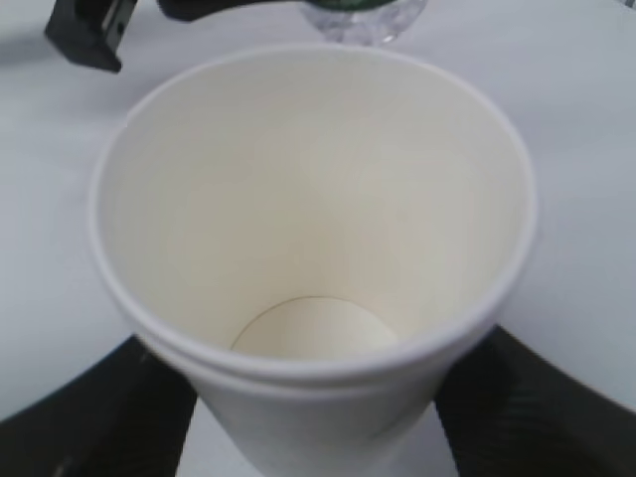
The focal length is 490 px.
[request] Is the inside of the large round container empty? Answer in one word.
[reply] Yes
[request] How far does the spot at 424,452 lie from the point of view of this shot, in cm?
[reply] 18.0 centimeters
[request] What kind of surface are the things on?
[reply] They are on a plain, pale surface.
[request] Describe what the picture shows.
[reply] An empty white cup sits close to the camera between dark gripper fingers, with a black object and a clear, partly green item behind it.
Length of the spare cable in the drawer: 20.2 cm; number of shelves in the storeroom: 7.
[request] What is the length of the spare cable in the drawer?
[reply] The spare cable in the drawer is 20.2 cm long.
[request] depth from camera for the point seen at 309,249
In cm, please.
[reply] 15.6 centimeters
